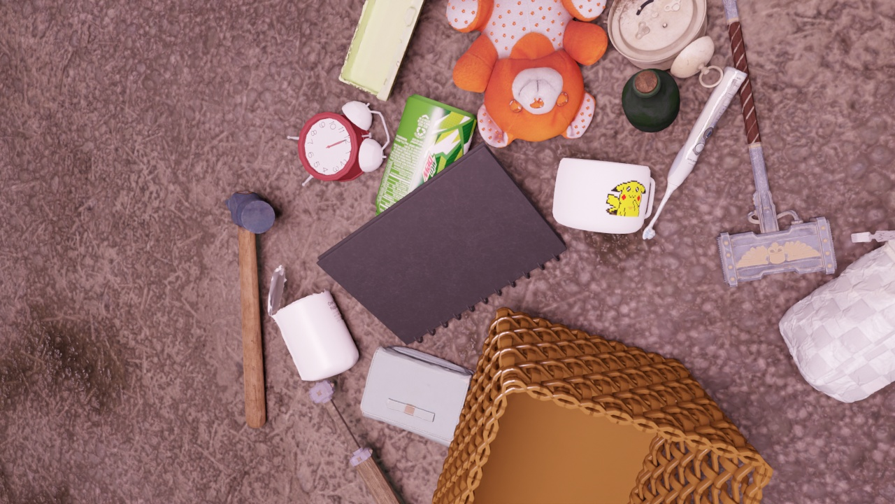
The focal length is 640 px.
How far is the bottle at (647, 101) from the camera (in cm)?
60.1
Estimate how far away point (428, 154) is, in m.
0.69
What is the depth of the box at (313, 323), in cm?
80.5
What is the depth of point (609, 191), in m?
0.63
